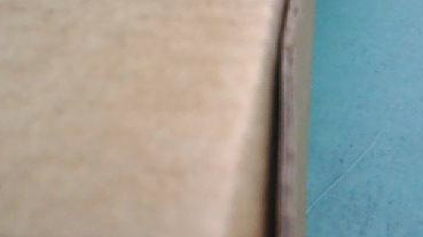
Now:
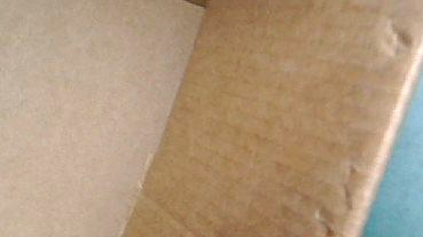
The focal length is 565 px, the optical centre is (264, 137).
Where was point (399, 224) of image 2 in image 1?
[310, 149]
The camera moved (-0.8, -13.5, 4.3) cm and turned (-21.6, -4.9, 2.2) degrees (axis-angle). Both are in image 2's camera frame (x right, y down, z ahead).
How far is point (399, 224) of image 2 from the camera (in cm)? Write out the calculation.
In image 1: (310, 149)
Lens distortion: small
Without the rotation = (310, 149) rotated by (21.6, 4.9, -2.2) degrees = (361, -77)
Parallax in y = -77 − 224 = -301 px
Pixels from centre = -77 − 137 = -214 px
Depth = (focal length × move down − pixels from centre × move ahead) / parallax = (565 × (-13.5) − (-214) × 4.3) / (-301) = (-7627.5 − (-920.2)) / (-301) = -6707.3 / (-301) = 22.3 cm
